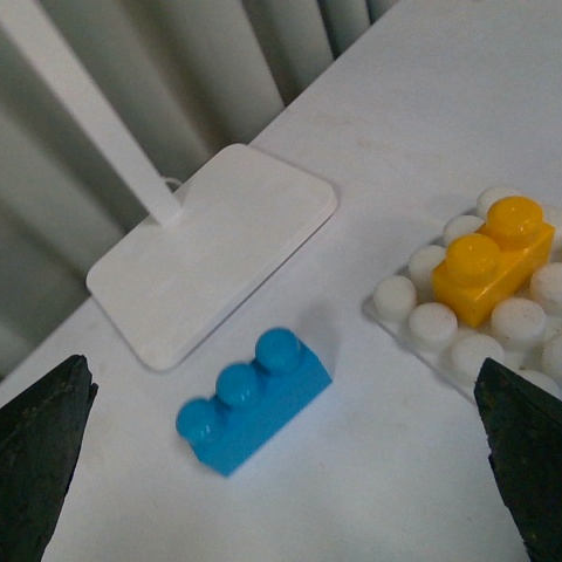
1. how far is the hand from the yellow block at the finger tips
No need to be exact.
198 mm
